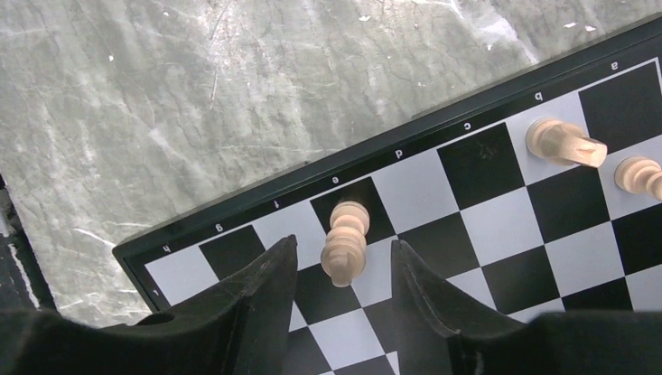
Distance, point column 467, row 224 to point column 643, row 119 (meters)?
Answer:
0.086 meters
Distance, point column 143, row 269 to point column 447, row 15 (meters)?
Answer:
0.196 meters
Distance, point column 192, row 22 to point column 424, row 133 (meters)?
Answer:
0.118 meters
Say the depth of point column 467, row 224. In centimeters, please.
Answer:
18.1 centimeters
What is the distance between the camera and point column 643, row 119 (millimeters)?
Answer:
158 millimeters
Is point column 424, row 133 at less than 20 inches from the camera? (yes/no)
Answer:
yes
